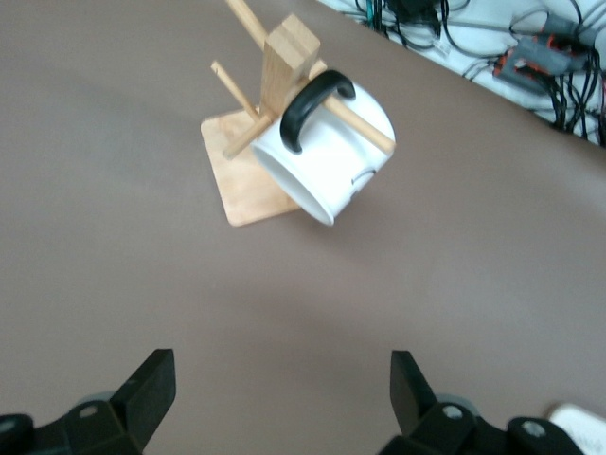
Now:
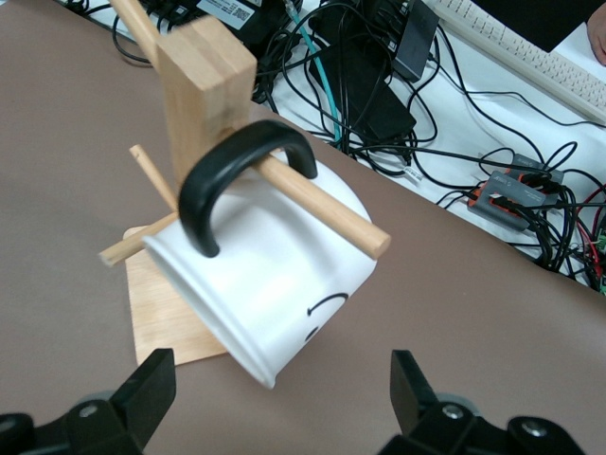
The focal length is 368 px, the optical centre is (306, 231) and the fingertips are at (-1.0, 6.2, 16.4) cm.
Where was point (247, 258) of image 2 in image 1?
[317, 152]
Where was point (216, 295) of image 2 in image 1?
[301, 176]
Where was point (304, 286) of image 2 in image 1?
[349, 165]
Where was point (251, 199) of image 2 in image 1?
[317, 117]
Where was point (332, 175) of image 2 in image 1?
[364, 98]
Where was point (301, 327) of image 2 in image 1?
[348, 190]
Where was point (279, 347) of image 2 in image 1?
[335, 203]
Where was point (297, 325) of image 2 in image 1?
[345, 189]
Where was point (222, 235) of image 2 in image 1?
[302, 141]
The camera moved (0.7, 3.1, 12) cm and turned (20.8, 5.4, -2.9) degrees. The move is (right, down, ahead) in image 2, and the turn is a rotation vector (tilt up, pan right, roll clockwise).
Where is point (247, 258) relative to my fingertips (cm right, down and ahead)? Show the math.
Match in image 1: (317, 152)
Lens distortion: small
Corrected for the turn = (317, 152) rotated by (-20.8, -5.4, 2.9) degrees = (283, 287)
Shift in x = 283 - 247 = 36 px
Pixels from centre = 283 - 306 = -23 px
Depth = (focal length × move right - pixels from centre × move ahead) / shift = (368 × 0.7 - (-23) × 12) / 36 = (257.6 - (-276)) / 36 = 533.6 / 36 = 14.8 cm
Right of the camera = (x - centre x) × depth / focal length = (247 - 306) × 14.8 / 368 = -2.4 cm
Down from the camera = (y - centre y) × depth / focal length = (258 - 231) × 14.8 / 368 = 1.1 cm
Offset = (right, down, depth) - fingertips = (-2.4, 1.1, 14.8) - (-1.0, 6.2, 16.4) = (-1.4, -5.1, -1.6) cm
Is that point where the fingertips would close? no
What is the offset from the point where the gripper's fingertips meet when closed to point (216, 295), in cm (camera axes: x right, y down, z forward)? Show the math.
Match in image 1: (301, 176)
Lens distortion: small
Corrected for the turn = (301, 176) rotated by (-20.8, -5.4, 2.9) degrees = (265, 310)
Shift in x = 265 - 216 = 49 px
Pixels from centre = 265 - 306 = -41 px
Depth = (focal length × move right - pixels from centre × move ahead) / shift = (368 × 0.7 - (-41) × 12) / 49 = (257.6 - (-492)) / 49 = 749.6 / 49 = 15.3 cm
Right of the camera = (x - centre x) × depth / focal length = (216 - 306) × 15.3 / 368 = -3.7 cm
Down from the camera = (y - centre y) × depth / focal length = (295 - 231) × 15.3 / 368 = 2.7 cm
Offset = (right, down, depth) - fingertips = (-3.7, 2.7, 15.3) - (-1.0, 6.2, 16.4) = (-2.7, -3.5, -1.1) cm
Is that point where the fingertips would close? no
